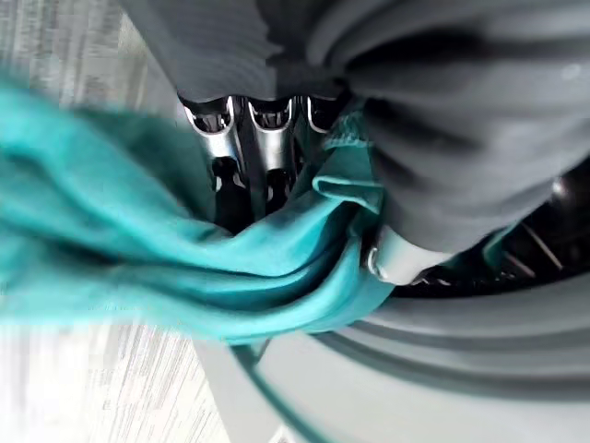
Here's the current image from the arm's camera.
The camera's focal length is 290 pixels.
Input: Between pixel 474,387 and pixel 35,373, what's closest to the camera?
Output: pixel 474,387
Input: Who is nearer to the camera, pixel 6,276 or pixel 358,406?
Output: pixel 6,276
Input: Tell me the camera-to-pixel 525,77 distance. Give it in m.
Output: 0.045
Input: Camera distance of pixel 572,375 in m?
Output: 0.081
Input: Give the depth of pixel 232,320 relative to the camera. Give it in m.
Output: 0.098
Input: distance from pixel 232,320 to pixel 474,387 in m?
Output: 0.084
